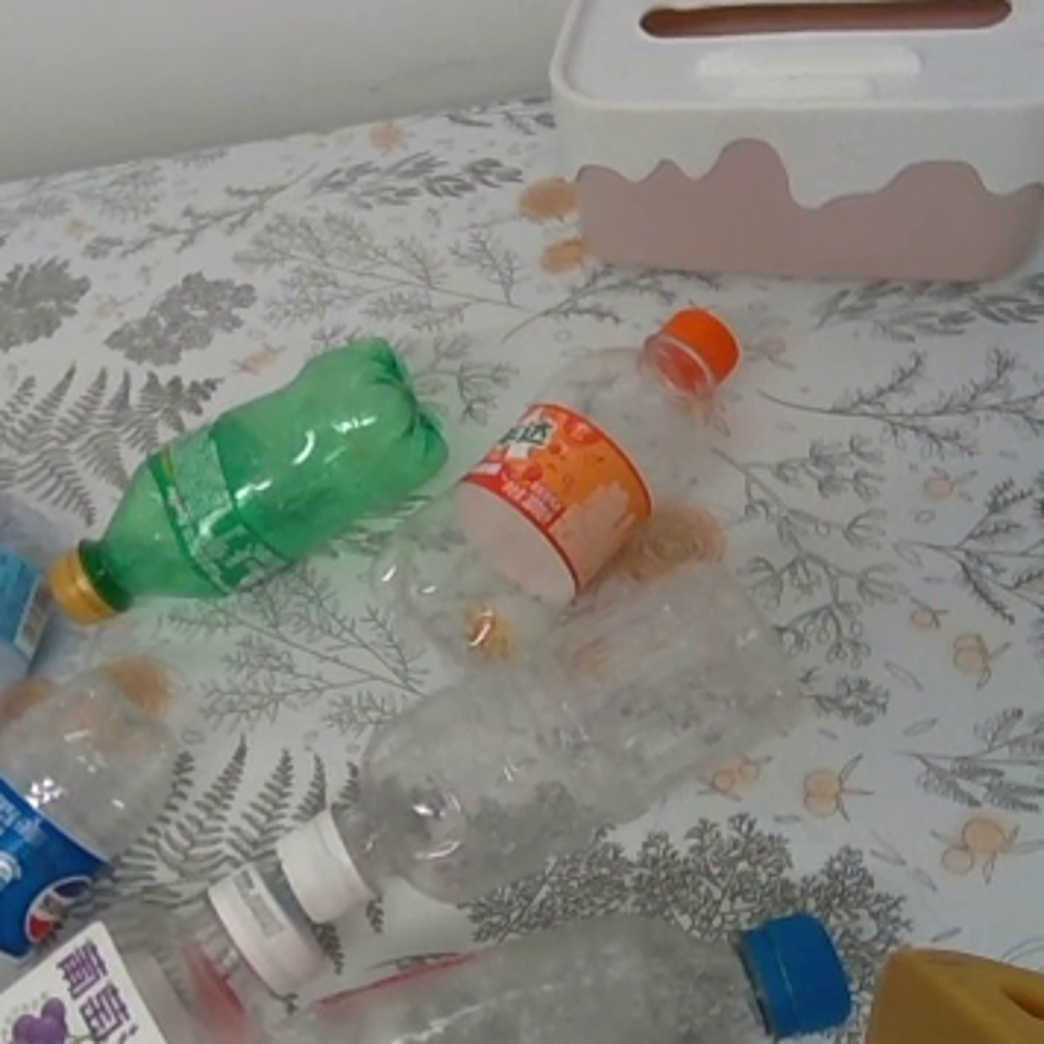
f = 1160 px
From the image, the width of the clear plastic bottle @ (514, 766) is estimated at 0.063 metres.
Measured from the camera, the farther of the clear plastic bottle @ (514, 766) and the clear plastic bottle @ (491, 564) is the clear plastic bottle @ (491, 564).
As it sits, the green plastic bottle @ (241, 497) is 0.062 metres tall.
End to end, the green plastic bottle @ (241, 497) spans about 0.159 metres.
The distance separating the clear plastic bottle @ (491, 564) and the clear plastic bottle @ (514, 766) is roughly 0.091 metres.
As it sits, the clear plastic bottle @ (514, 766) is 0.054 metres tall.
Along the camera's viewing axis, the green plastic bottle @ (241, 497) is 0.417 metres out.
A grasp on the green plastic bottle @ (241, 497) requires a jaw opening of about 0.060 metres.
